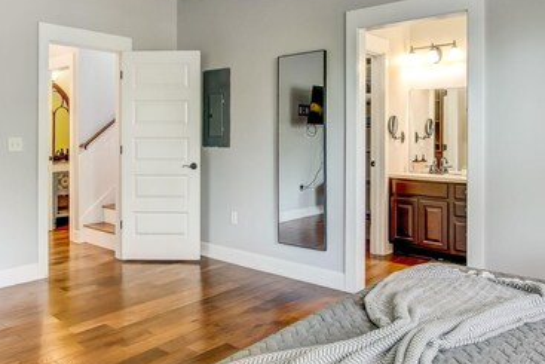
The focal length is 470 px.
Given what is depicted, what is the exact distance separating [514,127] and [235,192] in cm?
240

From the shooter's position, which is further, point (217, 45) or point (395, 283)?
point (217, 45)

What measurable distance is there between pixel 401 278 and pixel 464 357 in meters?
0.70

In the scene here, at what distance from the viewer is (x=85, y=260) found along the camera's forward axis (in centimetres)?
448

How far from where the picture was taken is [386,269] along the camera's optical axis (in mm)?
4473

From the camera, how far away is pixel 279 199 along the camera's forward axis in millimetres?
4235

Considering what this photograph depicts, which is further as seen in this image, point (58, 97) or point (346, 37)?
point (58, 97)

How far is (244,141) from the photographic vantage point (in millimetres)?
4429

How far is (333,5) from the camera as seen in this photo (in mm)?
3745

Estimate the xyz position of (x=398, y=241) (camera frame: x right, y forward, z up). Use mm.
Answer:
(1231, 4976, -574)

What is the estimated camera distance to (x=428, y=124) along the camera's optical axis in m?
5.17

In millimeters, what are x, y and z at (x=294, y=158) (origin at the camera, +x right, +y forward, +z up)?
(176, 4120, 215)

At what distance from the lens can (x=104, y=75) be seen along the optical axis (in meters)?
5.78

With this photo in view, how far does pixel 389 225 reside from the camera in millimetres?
5003

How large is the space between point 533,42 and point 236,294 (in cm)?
259

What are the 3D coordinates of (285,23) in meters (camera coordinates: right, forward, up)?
(0.11, 4.04, 1.39)

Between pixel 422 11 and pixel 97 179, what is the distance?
3951 mm

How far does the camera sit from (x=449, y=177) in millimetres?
4594

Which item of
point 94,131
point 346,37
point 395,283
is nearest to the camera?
point 395,283

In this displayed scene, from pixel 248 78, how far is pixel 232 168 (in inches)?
34.7

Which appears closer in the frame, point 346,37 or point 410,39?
point 346,37

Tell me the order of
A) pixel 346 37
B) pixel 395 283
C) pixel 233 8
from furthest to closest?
1. pixel 233 8
2. pixel 346 37
3. pixel 395 283

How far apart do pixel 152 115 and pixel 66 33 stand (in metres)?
1.09
